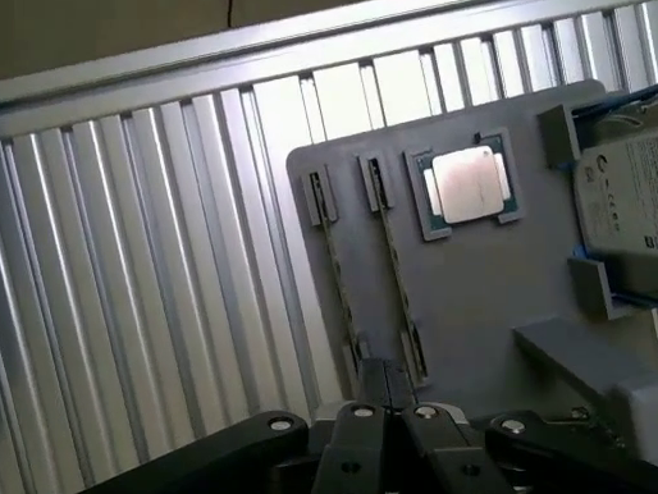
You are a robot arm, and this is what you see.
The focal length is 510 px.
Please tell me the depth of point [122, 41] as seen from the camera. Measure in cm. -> Around 119 cm
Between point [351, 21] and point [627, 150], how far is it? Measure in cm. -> Around 18 cm
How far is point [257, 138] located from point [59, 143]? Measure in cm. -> Around 13 cm
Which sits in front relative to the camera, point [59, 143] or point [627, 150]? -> Point [627, 150]
